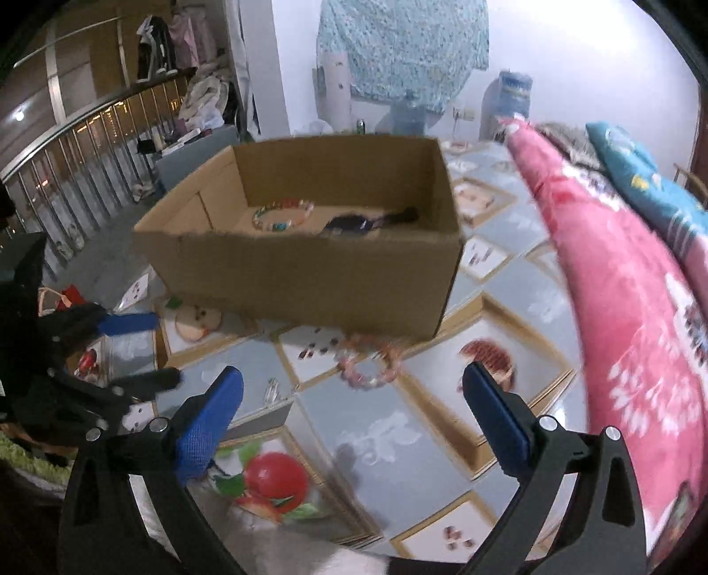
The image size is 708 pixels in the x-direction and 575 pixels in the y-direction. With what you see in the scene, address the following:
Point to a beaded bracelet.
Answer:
(283, 215)

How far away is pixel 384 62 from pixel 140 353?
7.677 ft

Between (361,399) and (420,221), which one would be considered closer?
(361,399)

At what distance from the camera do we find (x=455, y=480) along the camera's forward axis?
14.8 cm

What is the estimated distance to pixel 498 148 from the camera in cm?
53.4

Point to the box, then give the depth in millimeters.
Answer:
(310, 274), 196 millimeters

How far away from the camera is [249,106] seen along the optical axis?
62.78 inches

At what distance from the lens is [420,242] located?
6.12 inches

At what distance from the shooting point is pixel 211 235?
182mm

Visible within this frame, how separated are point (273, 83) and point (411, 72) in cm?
104.9

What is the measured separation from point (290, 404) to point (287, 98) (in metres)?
2.031

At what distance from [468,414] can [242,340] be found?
0.213 meters

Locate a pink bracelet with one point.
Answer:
(370,363)

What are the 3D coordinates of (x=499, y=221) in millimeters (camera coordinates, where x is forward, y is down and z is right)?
(327, -98, 206)

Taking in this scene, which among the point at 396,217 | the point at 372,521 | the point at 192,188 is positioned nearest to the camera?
the point at 372,521

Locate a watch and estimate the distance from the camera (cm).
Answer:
(367,220), 33.7 cm

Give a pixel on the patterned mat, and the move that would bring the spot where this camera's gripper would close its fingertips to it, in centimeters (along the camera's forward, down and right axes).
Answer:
(522, 305), offset (10.2, -2.3, 17.0)

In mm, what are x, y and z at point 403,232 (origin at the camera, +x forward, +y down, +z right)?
(335, -76, 68)

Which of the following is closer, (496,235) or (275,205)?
(496,235)

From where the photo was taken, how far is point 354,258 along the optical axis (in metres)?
0.175

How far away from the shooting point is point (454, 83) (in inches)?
59.38

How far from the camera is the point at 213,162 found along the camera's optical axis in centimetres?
30.6
